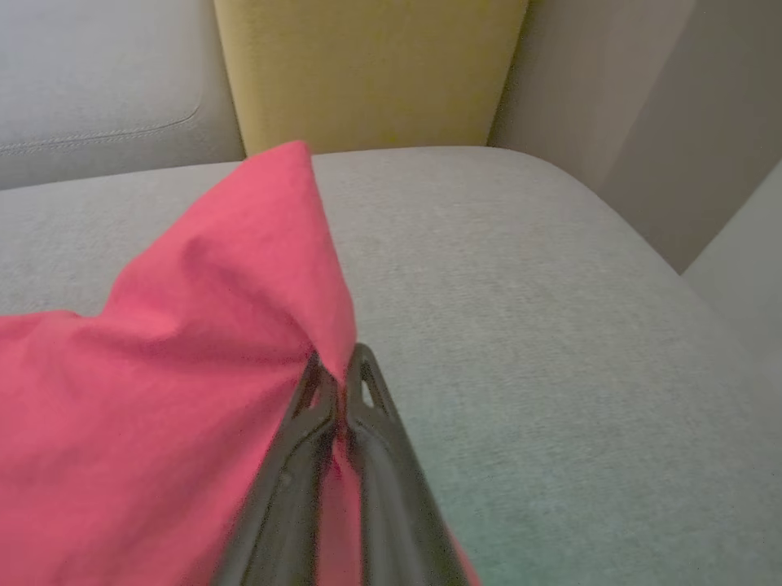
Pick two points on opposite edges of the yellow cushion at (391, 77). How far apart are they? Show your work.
Real size ~ 30.8 cm
Edges: (229, 77), (505, 77)
Size in pixels = 505 - 229 = 276 px
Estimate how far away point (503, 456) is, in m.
0.180
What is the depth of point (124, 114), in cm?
46.3
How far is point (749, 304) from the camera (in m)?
0.451
